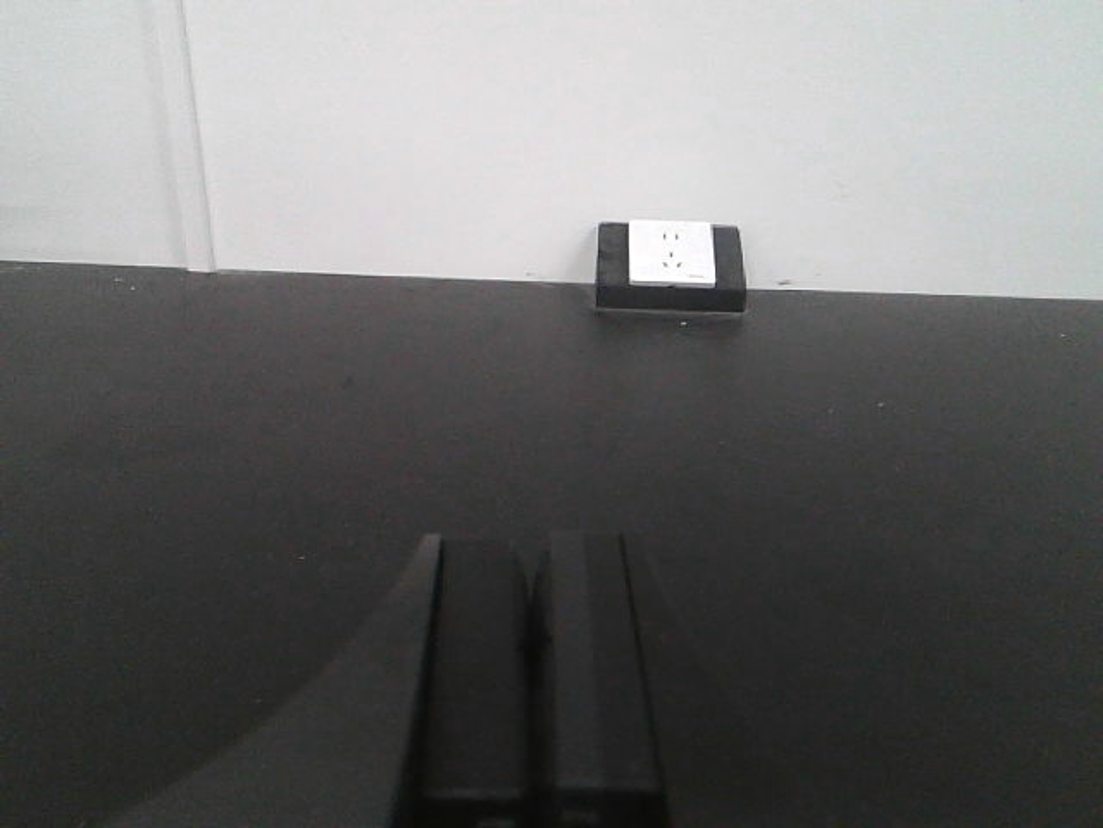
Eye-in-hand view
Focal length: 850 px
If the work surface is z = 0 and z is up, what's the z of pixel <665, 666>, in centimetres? 18.9
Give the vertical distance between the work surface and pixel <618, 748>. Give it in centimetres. 19.0
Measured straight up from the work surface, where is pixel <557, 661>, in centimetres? 18.9
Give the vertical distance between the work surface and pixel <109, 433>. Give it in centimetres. 0.0
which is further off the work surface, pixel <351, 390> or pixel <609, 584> pixel <609, 584>
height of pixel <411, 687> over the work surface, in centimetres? 19.1
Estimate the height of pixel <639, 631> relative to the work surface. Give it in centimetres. 18.9
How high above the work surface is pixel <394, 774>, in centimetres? 19.4
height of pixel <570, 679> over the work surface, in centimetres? 19.0
